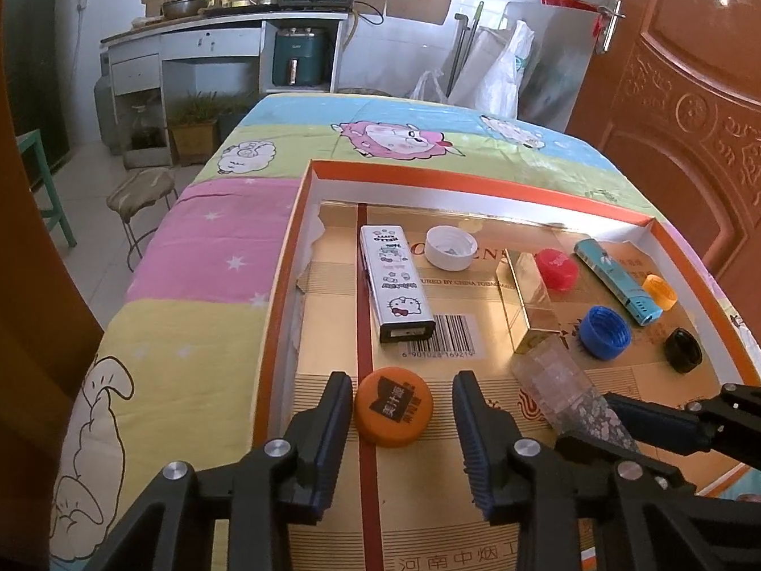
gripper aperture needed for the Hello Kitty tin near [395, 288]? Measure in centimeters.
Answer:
2.5 centimeters
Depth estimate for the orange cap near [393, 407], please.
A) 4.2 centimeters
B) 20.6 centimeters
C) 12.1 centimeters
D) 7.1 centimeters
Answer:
C)
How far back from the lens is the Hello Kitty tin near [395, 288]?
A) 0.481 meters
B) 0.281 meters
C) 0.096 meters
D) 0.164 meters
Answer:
D)
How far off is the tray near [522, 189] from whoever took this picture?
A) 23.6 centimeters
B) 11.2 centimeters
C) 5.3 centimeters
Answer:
A)
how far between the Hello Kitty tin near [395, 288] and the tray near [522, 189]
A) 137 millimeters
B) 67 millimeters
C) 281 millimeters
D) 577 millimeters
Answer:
A)
